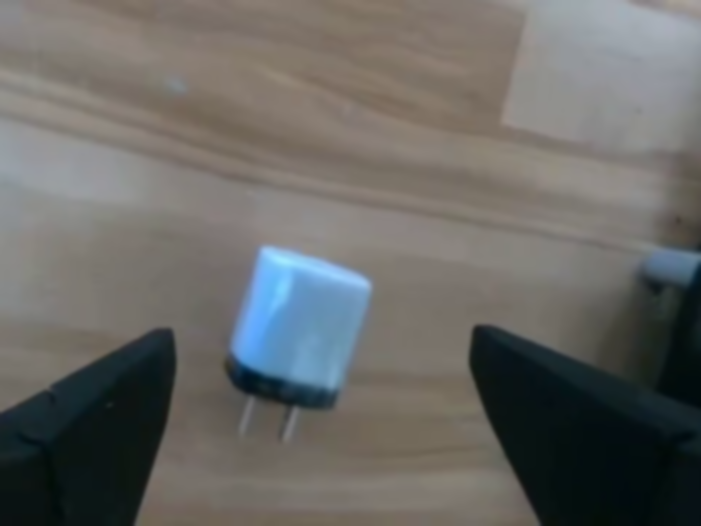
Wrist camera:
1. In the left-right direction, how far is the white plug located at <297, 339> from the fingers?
0.008 meters left
